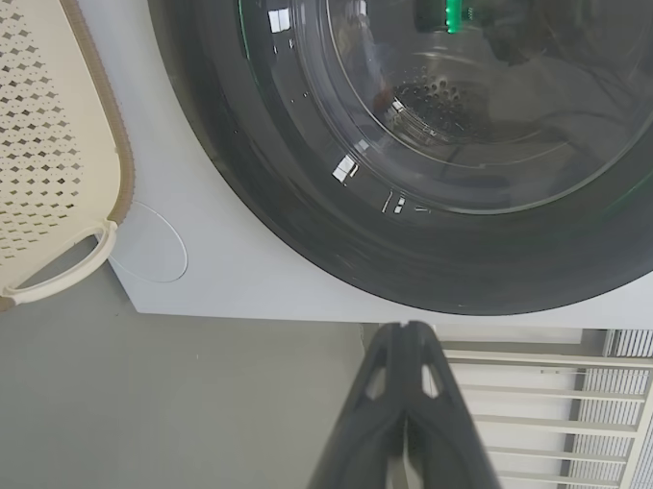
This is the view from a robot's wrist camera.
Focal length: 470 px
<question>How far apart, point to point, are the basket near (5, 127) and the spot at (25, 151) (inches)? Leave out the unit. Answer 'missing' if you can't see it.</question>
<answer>1.0</answer>
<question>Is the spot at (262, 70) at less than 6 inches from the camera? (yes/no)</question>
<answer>no</answer>
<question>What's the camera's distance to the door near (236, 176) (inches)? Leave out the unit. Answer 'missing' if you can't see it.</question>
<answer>15.8</answer>
